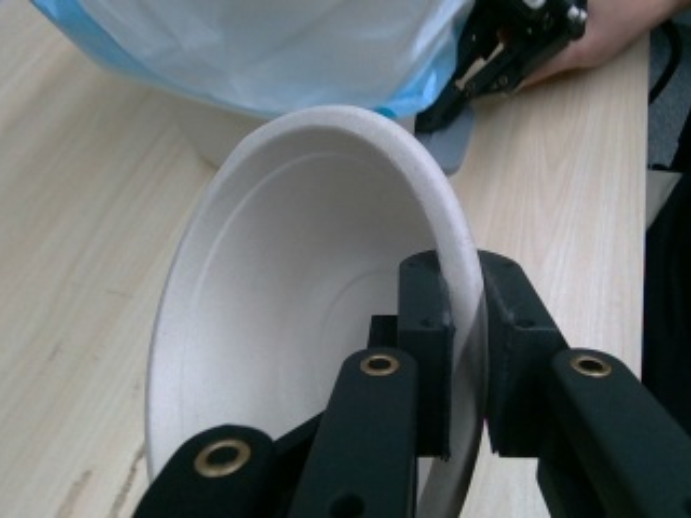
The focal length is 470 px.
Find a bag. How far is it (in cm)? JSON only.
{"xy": [266, 59], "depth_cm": 20.5}
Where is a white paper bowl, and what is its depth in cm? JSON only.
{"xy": [329, 201], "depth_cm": 17.8}
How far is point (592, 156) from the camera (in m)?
0.357
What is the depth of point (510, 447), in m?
0.081
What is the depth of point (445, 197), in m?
0.098
